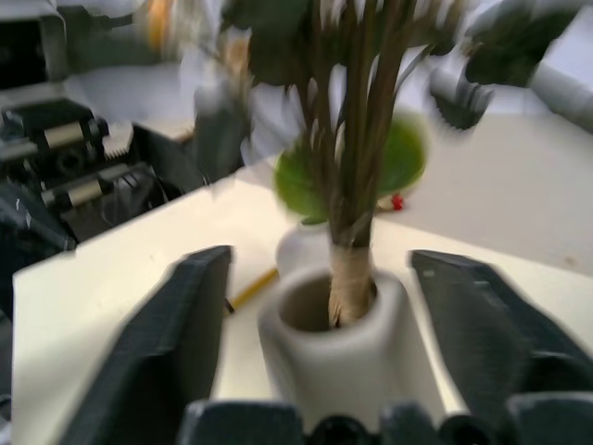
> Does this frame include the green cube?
no
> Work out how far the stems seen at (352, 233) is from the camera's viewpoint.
0.10 metres
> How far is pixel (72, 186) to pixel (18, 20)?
0.08 metres
